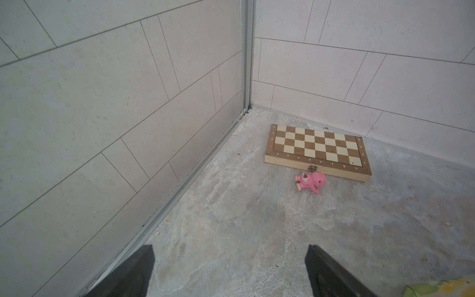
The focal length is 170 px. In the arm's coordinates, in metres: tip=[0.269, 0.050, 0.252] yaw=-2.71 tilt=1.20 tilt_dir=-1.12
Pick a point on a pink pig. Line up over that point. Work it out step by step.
Pink pig: at (312, 181)
Going straight down, the gripper lands at: (234, 295)
Error right in the image ≈ 0.185 m
Error up in the image ≈ 0.189 m
Image right, in the arm's axes = (cos(yaw), sin(yaw)) = (cos(-2.71), sin(-2.71)) = (-0.908, -0.418)
Image up, in the arm's axes = (-sin(yaw), cos(yaw)) = (0.418, -0.908)
Move = error right · image right + error up · image up = 0.185 · (-0.908, -0.418) + 0.189 · (0.418, -0.908) = (-0.089, -0.249) m
Goal = tip + move = (0.269, 0.050) + (-0.089, -0.249) = (0.180, -0.199) m
Distance to move = √((-0.089)² + (-0.249)²) = 0.264 m
Lined up to begin with (within 0.02 m)? 0.264 ≥ 0.02, so no
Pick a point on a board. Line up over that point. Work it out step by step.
Board: at (299, 147)
Going straight down, the gripper lands at: (234, 295)
Error right in the image ≈ 0.179 m
Error up in the image ≈ 0.281 m
Image right, in the arm's axes = (cos(yaw), sin(yaw)) = (cos(-2.71), sin(-2.71)) = (-0.908, -0.418)
Image up, in the arm's axes = (-sin(yaw), cos(yaw)) = (0.418, -0.908)
Move = error right · image right + error up · image up = 0.179 · (-0.908, -0.418) + 0.281 · (0.418, -0.908) = (-0.045, -0.330) m
Goal = tip + move = (0.269, 0.050) + (-0.045, -0.330) = (0.224, -0.280) m
Distance to move = √((-0.045)² + (-0.330)²) = 0.333 m
Lined up to begin with (within 0.02 m)? 0.333 ≥ 0.02, so no
